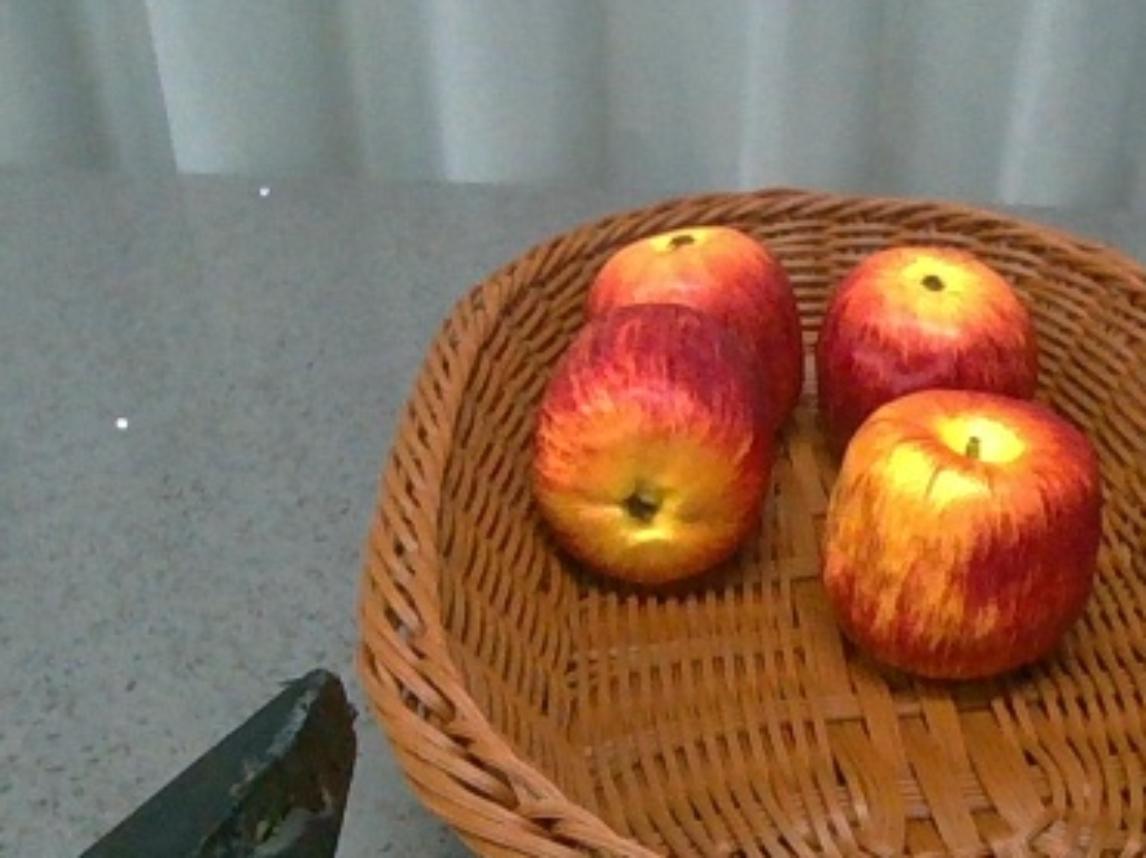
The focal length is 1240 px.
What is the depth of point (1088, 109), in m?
0.66
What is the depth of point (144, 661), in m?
0.33
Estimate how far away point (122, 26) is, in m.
0.66
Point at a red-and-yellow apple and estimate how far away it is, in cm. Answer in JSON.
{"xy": [964, 521], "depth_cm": 27.8}
